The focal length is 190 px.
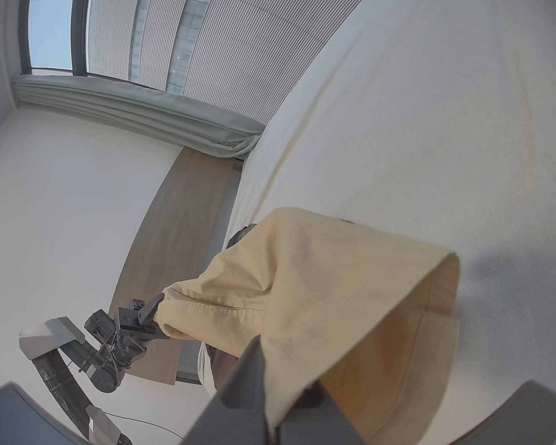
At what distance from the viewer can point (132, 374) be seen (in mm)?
545

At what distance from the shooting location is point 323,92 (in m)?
0.478

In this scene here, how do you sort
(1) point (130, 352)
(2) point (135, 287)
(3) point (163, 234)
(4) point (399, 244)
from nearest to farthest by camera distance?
1. (4) point (399, 244)
2. (1) point (130, 352)
3. (2) point (135, 287)
4. (3) point (163, 234)

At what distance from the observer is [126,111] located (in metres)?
0.953

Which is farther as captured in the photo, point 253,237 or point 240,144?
point 240,144

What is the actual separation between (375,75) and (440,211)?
0.303 meters

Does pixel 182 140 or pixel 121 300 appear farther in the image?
pixel 182 140

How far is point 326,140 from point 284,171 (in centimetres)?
18.1

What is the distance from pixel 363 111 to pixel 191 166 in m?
1.164

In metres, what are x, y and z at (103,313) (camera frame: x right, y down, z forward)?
(-0.348, 0.176, 0.259)

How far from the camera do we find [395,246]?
5.51 inches

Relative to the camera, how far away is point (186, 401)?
0.588 metres

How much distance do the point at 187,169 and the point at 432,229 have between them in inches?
51.29

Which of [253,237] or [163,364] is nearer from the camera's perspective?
[253,237]

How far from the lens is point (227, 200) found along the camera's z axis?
1.188 meters

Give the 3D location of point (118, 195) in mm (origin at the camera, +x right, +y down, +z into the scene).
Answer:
(-959, -181, 911)

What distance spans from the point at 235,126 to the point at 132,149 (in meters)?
0.761

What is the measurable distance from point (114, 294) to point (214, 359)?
25.89 inches

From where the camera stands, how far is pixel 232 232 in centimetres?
87.3

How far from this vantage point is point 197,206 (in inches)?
42.52

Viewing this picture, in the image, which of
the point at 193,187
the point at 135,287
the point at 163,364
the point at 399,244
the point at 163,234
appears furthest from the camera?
the point at 193,187

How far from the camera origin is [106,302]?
25.67 inches

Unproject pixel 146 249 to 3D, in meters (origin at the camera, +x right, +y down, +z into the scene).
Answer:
(-0.687, 0.134, 0.846)
